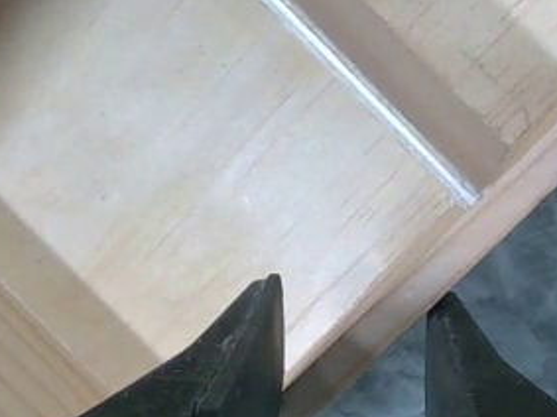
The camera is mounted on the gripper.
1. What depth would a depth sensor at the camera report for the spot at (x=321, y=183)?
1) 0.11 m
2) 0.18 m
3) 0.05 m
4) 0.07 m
2)
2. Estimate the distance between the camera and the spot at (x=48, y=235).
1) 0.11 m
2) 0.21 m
2)
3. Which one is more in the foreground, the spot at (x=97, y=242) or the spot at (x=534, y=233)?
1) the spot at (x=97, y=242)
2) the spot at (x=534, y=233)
2)
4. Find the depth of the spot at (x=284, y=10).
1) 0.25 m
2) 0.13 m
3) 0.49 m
2)
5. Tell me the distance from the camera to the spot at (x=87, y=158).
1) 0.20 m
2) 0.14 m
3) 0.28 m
1)
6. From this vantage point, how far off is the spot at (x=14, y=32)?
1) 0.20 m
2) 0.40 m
1)
